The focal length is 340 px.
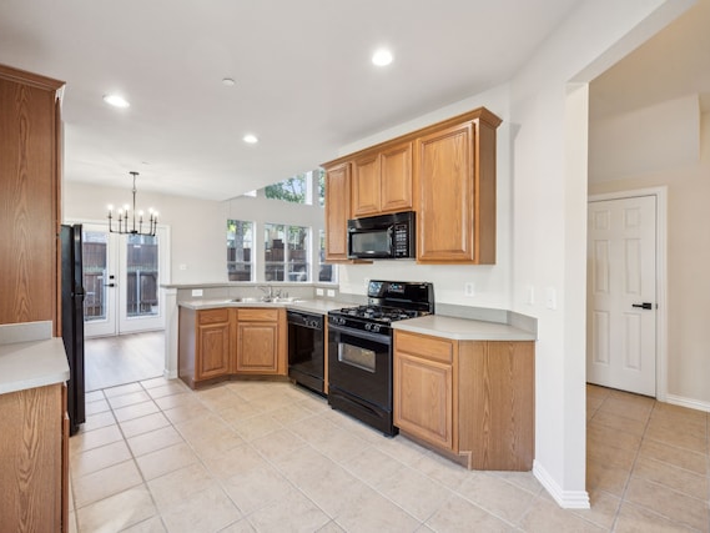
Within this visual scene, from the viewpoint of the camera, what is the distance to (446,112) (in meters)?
2.87

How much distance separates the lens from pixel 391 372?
2573 mm

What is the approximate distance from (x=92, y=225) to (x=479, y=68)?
20.4 ft

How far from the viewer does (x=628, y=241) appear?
347 centimetres

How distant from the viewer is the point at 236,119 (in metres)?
3.01

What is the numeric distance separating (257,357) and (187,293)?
1079mm

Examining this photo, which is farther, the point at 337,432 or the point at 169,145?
the point at 169,145

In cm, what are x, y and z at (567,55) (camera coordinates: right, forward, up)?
(114, 189, 114)

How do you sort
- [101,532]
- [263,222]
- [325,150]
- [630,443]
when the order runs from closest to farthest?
1. [101,532]
2. [630,443]
3. [325,150]
4. [263,222]

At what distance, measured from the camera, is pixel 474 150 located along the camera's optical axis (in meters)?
2.40

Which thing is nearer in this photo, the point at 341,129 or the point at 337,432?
the point at 337,432

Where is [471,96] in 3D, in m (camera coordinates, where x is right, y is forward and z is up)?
(0.90, 2.70, 1.33)

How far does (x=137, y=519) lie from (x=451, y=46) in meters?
3.12

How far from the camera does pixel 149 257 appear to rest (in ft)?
20.6

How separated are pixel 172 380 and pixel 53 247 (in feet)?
7.47

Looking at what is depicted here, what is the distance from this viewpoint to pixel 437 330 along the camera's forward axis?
7.54 ft

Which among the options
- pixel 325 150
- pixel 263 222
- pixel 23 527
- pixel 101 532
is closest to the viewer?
pixel 23 527

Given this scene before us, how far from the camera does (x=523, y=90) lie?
2336 mm

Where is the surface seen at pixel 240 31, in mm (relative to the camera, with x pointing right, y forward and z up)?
(-647, 1888, 1315)

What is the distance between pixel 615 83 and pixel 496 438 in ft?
9.12

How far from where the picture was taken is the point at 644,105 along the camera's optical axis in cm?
302

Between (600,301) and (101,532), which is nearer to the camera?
(101,532)

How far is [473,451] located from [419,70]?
2.51 metres
